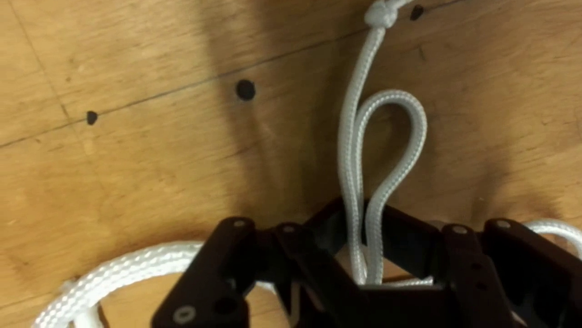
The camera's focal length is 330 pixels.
For the log: distance between the spot at pixel (258,94) and the spot at pixel (92,315), in mm? Digits only. 141
In this picture, how far from the camera is the spot at pixel (152,216), in mm? Digits only. 165
Calculate the distance from the spot at pixel (152,216) to the spot at pixel (278,204). Answer in mm. Digits only. 63
Is the spot at pixel (92,315) less than 300 mm from the camera? yes
Given 200 mm, is the spot at pixel (539,156) nearer the camera than that? yes
Camera distance of the spot at pixel (278,204), in mm? Digits only. 162
